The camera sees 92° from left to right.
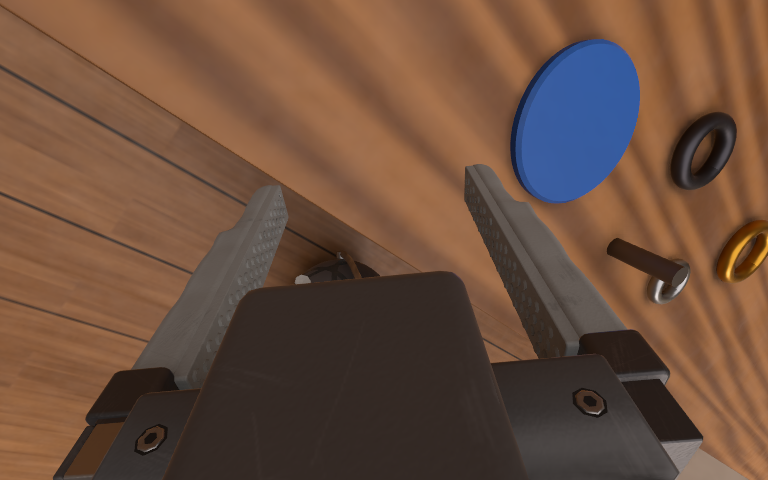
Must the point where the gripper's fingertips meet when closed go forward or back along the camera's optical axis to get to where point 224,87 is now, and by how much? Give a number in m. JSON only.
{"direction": "forward", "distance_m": 0.029}

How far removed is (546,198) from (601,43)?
0.12 metres

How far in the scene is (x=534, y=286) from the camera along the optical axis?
9.4 cm

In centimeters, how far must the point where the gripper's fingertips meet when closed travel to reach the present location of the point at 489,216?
5.8

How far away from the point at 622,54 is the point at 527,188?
0.383 feet

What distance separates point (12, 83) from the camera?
788 mm

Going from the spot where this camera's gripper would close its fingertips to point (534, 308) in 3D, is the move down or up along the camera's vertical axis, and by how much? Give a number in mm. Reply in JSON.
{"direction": "down", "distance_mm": 39}

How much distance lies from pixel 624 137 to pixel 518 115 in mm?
112

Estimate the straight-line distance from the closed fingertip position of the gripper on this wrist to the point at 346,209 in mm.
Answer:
86

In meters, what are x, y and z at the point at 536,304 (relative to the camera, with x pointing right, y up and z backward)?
(0.038, -0.016, -0.092)

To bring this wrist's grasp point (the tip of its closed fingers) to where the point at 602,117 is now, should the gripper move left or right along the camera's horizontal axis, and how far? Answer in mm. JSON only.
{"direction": "right", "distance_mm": 177}

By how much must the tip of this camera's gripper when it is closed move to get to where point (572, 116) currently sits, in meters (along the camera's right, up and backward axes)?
(0.147, 0.072, -0.114)

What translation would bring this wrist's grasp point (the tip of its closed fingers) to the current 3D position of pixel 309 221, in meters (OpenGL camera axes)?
(-0.230, 0.037, -0.999)

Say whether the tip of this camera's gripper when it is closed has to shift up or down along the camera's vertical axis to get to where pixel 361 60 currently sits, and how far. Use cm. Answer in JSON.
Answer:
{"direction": "up", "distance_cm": 8.3}

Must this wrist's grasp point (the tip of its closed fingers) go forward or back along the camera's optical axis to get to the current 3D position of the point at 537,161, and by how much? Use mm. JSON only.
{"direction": "forward", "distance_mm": 118}

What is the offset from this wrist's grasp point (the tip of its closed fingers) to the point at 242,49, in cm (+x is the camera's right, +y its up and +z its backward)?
(-6.9, 7.7, -2.5)

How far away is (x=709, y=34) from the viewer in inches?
12.32

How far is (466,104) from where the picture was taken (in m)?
0.25

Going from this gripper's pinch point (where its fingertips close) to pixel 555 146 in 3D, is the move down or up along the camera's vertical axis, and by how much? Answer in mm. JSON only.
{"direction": "up", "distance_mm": 51}

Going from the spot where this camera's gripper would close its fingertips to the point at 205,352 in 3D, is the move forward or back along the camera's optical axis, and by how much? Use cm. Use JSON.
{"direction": "back", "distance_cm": 7.8}
